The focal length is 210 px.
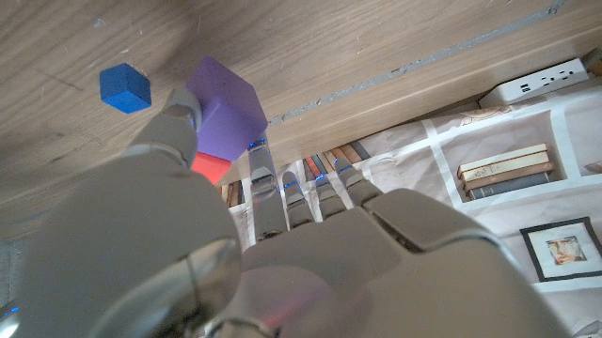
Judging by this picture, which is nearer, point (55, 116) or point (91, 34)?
point (91, 34)

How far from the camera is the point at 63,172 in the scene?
32.1cm

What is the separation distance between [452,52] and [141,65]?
362mm

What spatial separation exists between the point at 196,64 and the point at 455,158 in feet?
1.689

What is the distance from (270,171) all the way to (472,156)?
1.636 ft

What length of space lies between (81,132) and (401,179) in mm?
555

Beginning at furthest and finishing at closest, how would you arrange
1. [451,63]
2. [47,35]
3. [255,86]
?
[451,63]
[255,86]
[47,35]

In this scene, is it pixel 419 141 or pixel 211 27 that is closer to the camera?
pixel 211 27

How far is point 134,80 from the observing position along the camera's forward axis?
18.0 cm

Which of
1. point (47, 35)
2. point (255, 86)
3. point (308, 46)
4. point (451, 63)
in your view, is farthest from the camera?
point (451, 63)

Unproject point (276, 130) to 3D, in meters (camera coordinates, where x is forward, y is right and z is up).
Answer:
(0.371, -0.036, 0.071)

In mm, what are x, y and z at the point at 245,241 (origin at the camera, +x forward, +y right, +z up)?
(602, -147, -179)

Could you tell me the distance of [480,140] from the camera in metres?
0.443

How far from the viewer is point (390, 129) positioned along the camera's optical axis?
0.512 m

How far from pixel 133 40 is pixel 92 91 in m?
0.076

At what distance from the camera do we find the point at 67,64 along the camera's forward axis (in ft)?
0.539

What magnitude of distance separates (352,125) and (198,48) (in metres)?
0.329

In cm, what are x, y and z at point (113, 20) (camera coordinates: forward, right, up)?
(14.4, -12.5, 9.7)

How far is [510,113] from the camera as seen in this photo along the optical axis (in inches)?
16.38

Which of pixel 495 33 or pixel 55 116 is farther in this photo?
pixel 495 33

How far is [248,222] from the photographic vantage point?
60.6cm

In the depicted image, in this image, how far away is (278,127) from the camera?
0.362 m

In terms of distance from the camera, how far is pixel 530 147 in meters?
0.416
